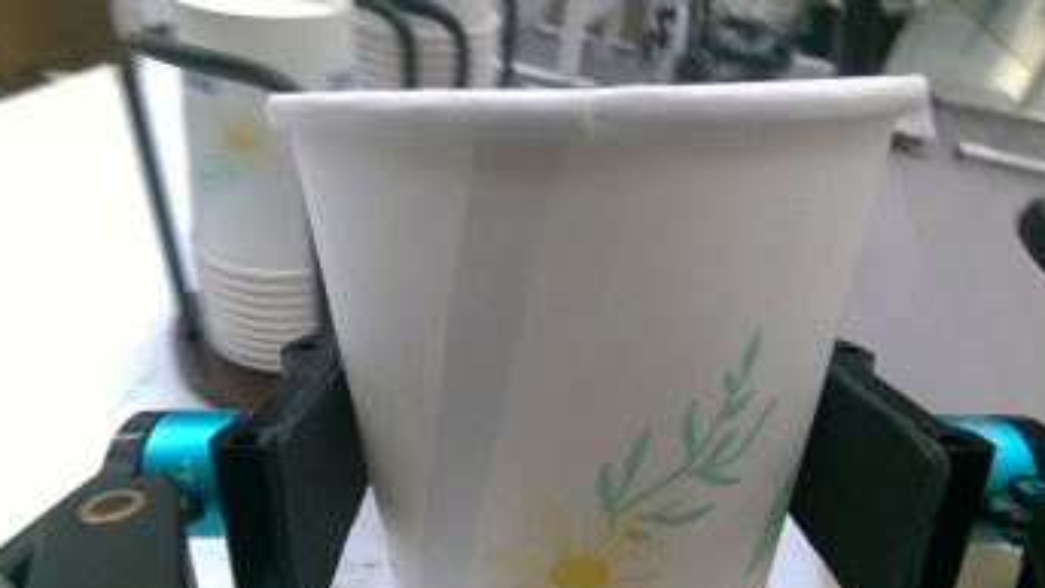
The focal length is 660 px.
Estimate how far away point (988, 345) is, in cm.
150.4
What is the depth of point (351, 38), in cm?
21.0
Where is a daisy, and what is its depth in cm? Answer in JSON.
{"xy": [574, 580], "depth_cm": 7.9}
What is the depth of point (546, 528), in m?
0.077
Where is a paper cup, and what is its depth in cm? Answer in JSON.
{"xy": [610, 233], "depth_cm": 6.0}
